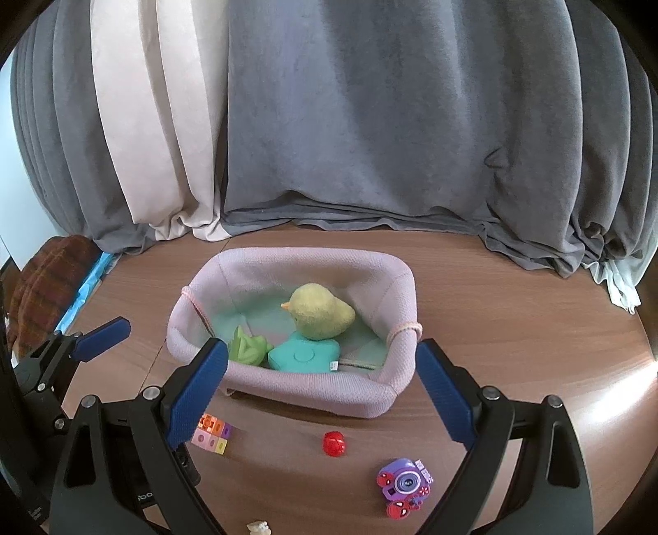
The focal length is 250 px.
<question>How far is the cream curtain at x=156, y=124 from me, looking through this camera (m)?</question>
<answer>0.328</answer>
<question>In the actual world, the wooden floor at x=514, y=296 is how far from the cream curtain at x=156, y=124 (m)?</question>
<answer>0.674</answer>
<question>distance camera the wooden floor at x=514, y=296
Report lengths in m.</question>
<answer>0.312</answer>
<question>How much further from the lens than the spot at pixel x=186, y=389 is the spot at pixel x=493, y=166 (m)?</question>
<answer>0.272</answer>
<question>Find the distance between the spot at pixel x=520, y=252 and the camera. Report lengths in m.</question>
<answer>0.353</answer>
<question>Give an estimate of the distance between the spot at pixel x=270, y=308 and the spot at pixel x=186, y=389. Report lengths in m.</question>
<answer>0.243</answer>
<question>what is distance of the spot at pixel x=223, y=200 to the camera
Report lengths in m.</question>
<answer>0.506</answer>
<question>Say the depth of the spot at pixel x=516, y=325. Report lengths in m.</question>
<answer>0.277</answer>
